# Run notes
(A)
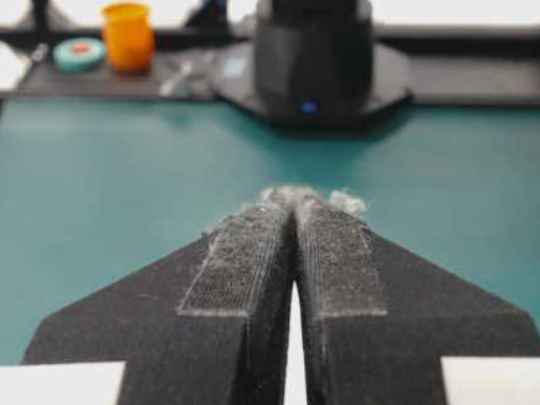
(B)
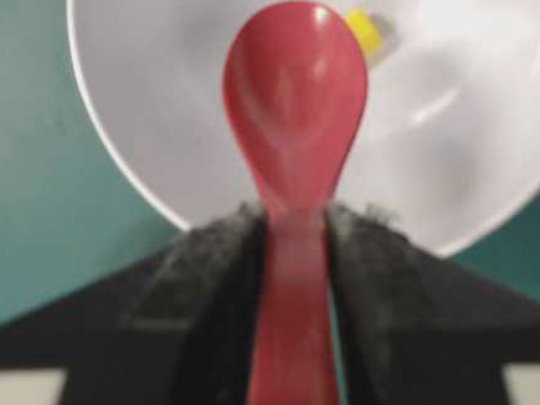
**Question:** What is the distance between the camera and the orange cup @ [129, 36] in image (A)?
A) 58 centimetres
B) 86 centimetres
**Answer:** B) 86 centimetres

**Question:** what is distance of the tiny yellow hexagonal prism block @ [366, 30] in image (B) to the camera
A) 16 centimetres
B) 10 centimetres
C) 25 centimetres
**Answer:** C) 25 centimetres

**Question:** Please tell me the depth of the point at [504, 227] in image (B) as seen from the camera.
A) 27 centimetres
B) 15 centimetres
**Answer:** A) 27 centimetres

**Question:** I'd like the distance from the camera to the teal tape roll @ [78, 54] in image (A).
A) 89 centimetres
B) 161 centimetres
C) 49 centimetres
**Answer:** A) 89 centimetres

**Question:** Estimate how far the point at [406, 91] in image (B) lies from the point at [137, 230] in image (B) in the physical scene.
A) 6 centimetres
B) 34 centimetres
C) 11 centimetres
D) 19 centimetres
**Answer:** C) 11 centimetres

